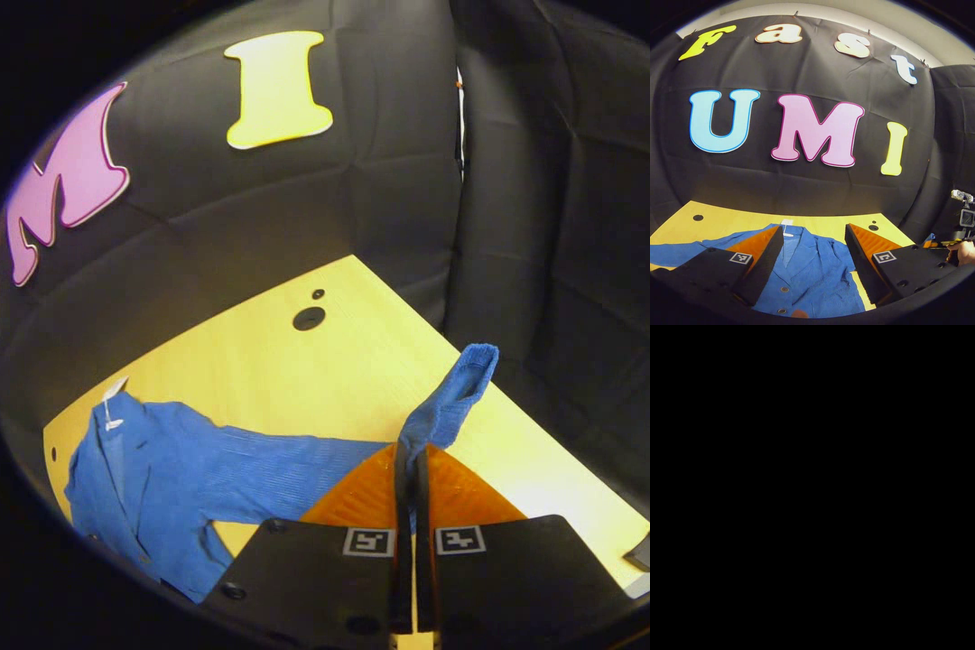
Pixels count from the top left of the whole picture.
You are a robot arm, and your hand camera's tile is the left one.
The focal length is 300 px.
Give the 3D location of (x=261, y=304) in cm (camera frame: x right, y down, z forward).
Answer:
(-12.6, -4.4, 56.0)

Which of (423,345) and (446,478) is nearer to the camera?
(446,478)

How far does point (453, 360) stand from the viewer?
32.6cm

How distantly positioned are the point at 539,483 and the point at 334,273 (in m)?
0.523

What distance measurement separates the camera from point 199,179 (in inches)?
14.66

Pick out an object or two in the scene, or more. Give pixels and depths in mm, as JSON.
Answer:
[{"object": "table", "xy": [329, 371], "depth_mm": 378}]

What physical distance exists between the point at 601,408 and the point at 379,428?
64.1cm

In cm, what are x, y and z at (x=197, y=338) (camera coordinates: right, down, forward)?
(-25.6, 2.9, 53.8)

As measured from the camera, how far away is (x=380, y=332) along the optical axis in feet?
1.334

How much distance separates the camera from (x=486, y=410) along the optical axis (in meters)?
0.257

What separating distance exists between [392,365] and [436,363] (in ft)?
0.182

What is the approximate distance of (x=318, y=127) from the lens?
373 millimetres

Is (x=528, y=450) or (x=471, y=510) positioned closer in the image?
(x=471, y=510)

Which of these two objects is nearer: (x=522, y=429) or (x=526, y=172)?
(x=522, y=429)

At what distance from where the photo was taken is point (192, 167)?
35.1cm

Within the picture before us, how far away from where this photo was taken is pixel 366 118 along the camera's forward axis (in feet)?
1.250

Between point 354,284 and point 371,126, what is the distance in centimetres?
33.4

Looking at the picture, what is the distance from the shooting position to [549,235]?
436mm
